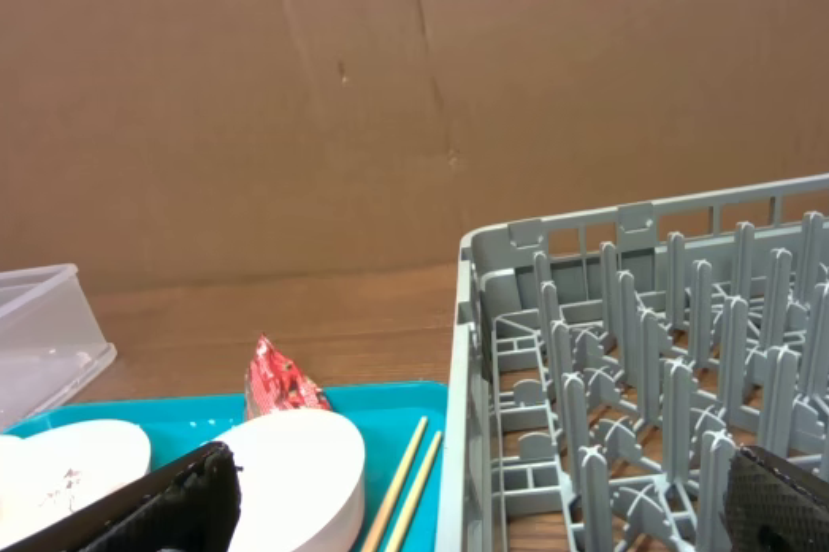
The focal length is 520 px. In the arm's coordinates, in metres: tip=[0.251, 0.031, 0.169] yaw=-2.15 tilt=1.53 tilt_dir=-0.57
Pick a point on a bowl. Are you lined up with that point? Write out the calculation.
Bowl: pixel (287, 468)
Going straight down, the gripper lands: below the image
Offset right in the image ~ -0.153 m
Offset up in the image ~ 0.172 m
Image right, in the arm's axes = (cos(yaw), sin(yaw)) = (cos(-2.15), sin(-2.15)) = (-0.547, -0.837)
Image up, in the arm's axes = (-sin(yaw), cos(yaw)) = (0.837, -0.547)
Move = offset right * image right + offset up * image up = -0.153 * (-0.547, -0.837) + 0.172 * (0.837, -0.547) = (0.228, 0.034) m
New position = tip + move = (0.251, 0.031) + (0.228, 0.034) = (0.479, 0.065) m
Length of the move = sqrt(0.228**2 + 0.034**2) = 0.231 m
Lined up (within 0.02 m)? 0.231 >= 0.02, so no
